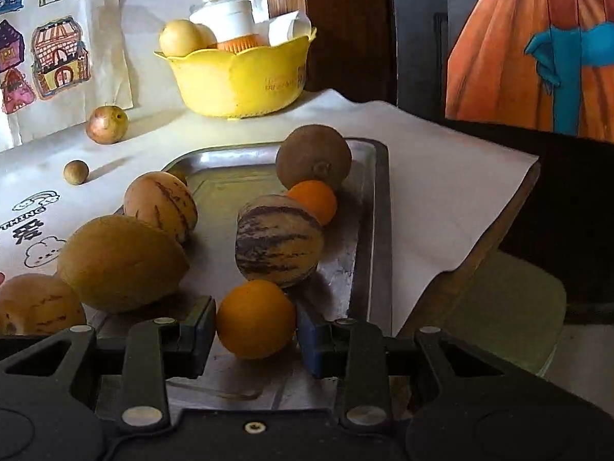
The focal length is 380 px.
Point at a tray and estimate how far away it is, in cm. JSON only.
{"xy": [352, 280], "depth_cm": 19.5}
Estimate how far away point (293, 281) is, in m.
0.185
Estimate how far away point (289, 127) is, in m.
0.438
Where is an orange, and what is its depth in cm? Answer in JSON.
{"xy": [255, 317], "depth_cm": 13.2}
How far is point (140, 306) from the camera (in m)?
0.203
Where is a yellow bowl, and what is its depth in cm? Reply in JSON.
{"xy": [257, 81], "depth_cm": 43.0}
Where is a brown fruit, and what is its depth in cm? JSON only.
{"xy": [33, 303], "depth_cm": 14.8}
